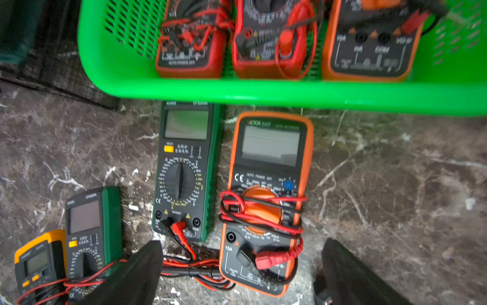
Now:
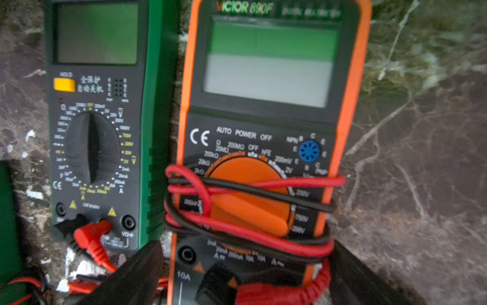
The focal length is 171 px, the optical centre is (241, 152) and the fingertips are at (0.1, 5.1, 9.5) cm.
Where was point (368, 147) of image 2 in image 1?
[329, 182]
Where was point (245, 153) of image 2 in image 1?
[260, 185]
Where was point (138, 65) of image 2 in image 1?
[207, 140]
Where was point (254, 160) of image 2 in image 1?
[263, 189]
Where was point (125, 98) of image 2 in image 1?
[199, 156]
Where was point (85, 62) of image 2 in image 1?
[180, 138]
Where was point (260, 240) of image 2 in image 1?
[269, 225]
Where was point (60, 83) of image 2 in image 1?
[166, 147]
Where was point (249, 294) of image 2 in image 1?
[262, 256]
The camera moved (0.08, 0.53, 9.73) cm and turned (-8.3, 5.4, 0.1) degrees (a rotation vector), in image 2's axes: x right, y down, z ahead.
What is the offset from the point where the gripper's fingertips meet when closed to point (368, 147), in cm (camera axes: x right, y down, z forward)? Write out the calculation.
Same point in image 1: (329, 182)
Lens distortion: small
Without the rotation = (329, 182) rotated by (8.3, -5.4, -0.1) degrees = (308, 156)
Shift in x = 308 - 368 = -60 px
Pixels from centre = 308 - 241 = 67 px
Depth = (focal length * move right - pixels from centre * move ahead) / shift = (171 * 0.08 - 67 * 9.73) / (-60) = (13.68 - 651.91) / (-60) = -638.23 / (-60) = 10.6 cm
Right of the camera = (x - centre x) * depth / focal length = (368 - 241) * 10.6 / 171 = 7.9 cm
Down from the camera = (y - centre y) * depth / focal length = (147 - 152) * 10.6 / 171 = -0.3 cm
Offset = (right, down, depth) - fingertips = (7.9, -0.3, 10.6) - (0.1, 5.1, 9.5) = (7.8, -5.4, 1.1) cm
Is that point where the fingertips would close? no
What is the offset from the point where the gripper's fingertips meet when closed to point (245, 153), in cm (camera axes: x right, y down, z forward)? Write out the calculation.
Same point in image 1: (260, 185)
Lens distortion: small
Without the rotation = (260, 185) rotated by (8.3, -5.4, -0.1) degrees = (244, 160)
Shift in y = 160 - 153 = 7 px, too small to triangulate
Depth ≈ 7.7 cm
Right of the camera = (x - centre x) * depth / focal length = (245 - 241) * 7.7 / 171 = 0.2 cm
Down from the camera = (y - centre y) * depth / focal length = (153 - 152) * 7.7 / 171 = 0.0 cm
Offset = (right, down, depth) - fingertips = (0.2, 0.0, 7.7) - (0.1, 5.1, 9.5) = (0.1, -5.1, -1.8) cm
Is that point where the fingertips would close? no
